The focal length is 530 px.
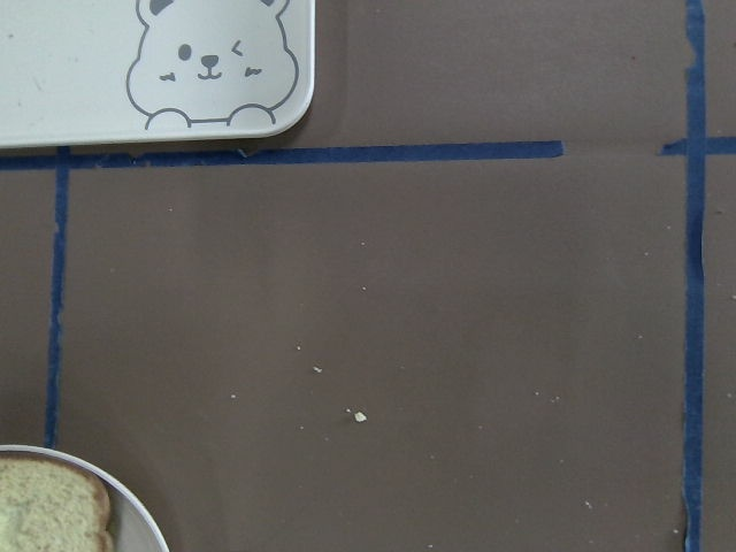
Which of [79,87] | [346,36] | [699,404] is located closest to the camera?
[699,404]

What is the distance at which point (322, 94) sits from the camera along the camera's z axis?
335mm

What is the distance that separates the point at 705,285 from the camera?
0.976 feet

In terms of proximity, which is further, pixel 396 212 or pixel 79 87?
pixel 79 87

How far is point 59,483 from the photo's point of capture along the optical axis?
0.319 metres

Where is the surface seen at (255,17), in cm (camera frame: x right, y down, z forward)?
(-7.3, -16.5, 34.2)

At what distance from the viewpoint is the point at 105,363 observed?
0.353 m

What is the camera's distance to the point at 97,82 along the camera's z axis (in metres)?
0.358

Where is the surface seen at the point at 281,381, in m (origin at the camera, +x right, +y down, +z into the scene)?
(-0.055, 0.067, 0.334)

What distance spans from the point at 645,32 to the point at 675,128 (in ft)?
0.192

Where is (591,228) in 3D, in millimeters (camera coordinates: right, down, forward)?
(129, -27, 308)

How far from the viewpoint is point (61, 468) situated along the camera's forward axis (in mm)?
321

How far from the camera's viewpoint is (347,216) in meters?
0.330

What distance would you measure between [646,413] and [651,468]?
3.1 cm

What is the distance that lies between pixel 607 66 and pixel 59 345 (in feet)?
1.280

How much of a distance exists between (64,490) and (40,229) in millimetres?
172

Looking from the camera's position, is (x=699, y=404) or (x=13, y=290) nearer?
(x=699, y=404)

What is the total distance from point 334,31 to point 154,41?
0.398ft

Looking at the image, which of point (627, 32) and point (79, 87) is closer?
point (627, 32)

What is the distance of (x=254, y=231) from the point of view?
0.339 m

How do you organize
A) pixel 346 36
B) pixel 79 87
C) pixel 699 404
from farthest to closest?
pixel 79 87
pixel 346 36
pixel 699 404

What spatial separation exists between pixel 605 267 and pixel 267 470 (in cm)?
23.8

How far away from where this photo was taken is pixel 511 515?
0.310 metres
